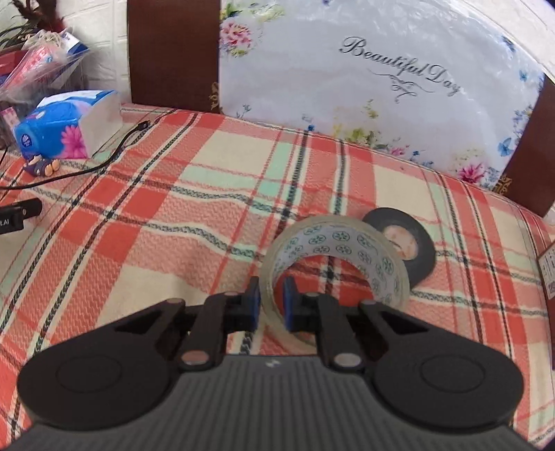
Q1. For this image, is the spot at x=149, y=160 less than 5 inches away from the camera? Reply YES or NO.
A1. NO

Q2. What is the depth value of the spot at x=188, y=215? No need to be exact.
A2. Around 8 inches

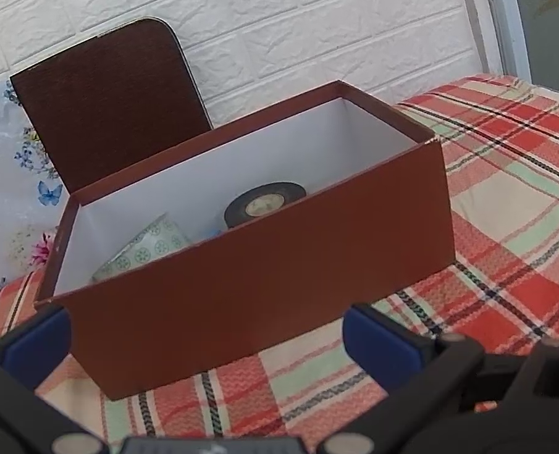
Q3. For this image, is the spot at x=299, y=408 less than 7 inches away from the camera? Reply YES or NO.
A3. NO

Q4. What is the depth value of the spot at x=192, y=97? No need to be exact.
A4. Around 22 inches

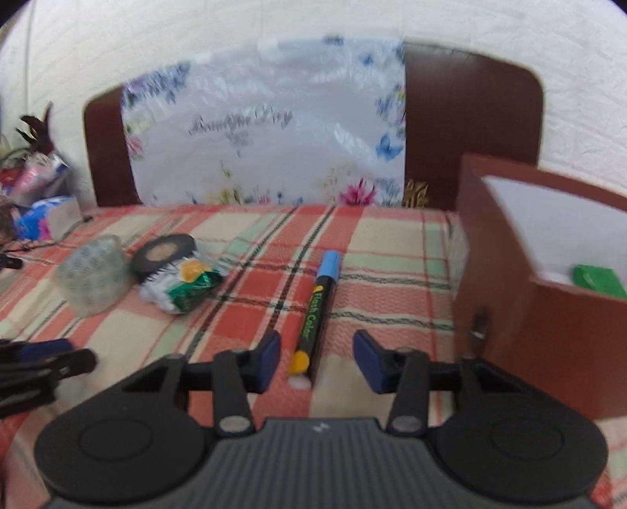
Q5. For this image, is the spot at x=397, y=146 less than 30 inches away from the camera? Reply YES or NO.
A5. YES

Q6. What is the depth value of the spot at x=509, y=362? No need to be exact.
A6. Around 4 inches

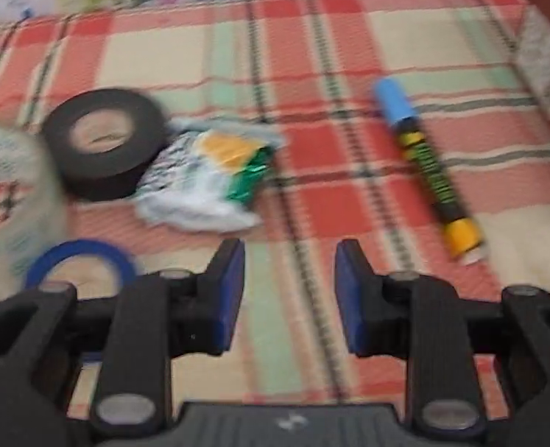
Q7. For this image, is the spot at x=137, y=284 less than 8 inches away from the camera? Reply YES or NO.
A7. YES

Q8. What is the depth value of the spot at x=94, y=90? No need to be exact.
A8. Around 12 inches

